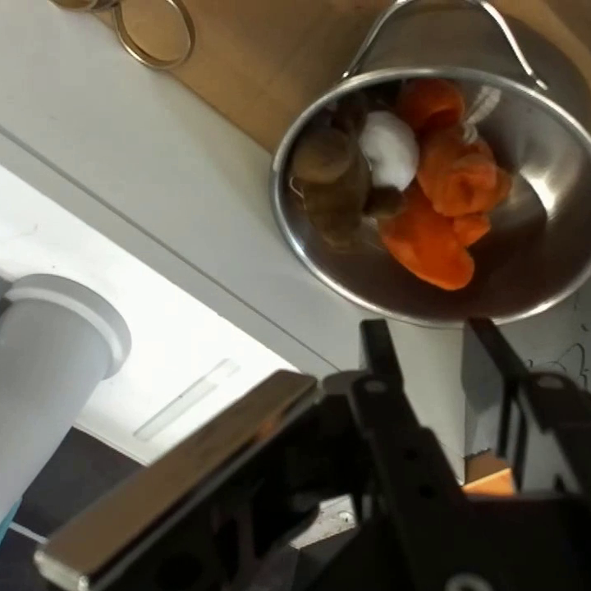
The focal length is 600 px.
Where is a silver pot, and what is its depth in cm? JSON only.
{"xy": [436, 38], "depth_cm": 18.8}
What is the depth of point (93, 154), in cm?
20.4
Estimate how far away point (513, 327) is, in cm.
27.0
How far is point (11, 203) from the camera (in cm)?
19.2
